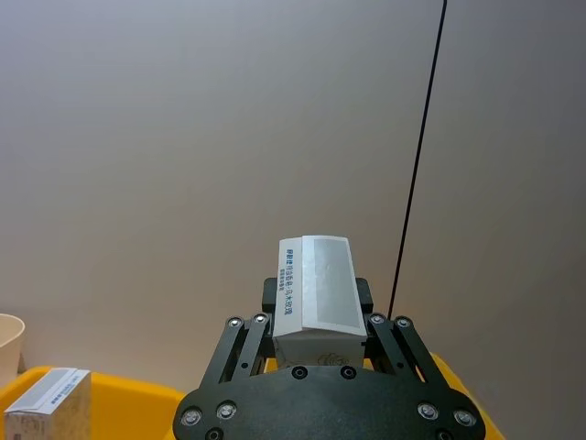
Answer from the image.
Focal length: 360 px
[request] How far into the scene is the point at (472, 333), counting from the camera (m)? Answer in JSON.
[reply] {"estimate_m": 0.455}
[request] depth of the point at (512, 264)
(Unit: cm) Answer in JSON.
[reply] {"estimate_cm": 44.2}
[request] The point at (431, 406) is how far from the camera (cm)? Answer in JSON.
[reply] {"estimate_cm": 11.1}
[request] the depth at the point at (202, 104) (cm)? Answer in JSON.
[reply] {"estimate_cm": 42.4}
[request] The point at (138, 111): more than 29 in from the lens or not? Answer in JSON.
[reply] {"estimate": false}
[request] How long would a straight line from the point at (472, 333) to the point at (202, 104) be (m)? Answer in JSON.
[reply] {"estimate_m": 0.439}
